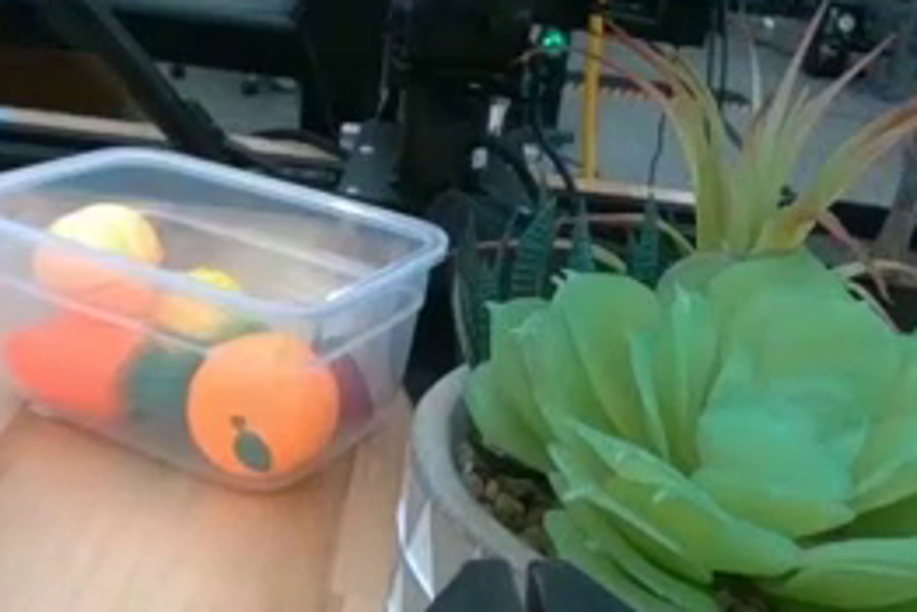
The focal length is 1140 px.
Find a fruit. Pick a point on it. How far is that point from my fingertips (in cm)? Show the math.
Where the fingertips would meet: pixel (540, 604), depth ≈ 10.9 cm
Fruit: pixel (267, 389), depth ≈ 40.2 cm
Forward = object depth − fingertip depth = 40.2 − 10.9 = 29.3 cm
Right of the fingertips ≈ -6.8 cm
Down from the fingertips ≈ -2.6 cm
Distance = √(forward² + right² + down²) = √(29.3² + (-6.8)² + (-2.6)²) = 30.2 cm
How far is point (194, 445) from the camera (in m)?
0.421
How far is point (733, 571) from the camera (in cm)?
16.4
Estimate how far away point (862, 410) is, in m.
0.183
